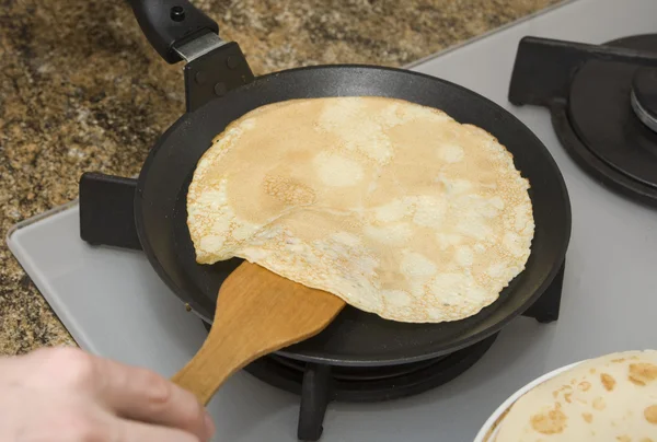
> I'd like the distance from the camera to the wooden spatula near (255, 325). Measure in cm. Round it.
66 cm.
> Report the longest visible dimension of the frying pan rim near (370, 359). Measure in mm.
248 mm.
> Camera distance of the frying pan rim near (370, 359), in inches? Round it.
26 in.
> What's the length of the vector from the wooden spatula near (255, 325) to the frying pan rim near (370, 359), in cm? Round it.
6 cm.
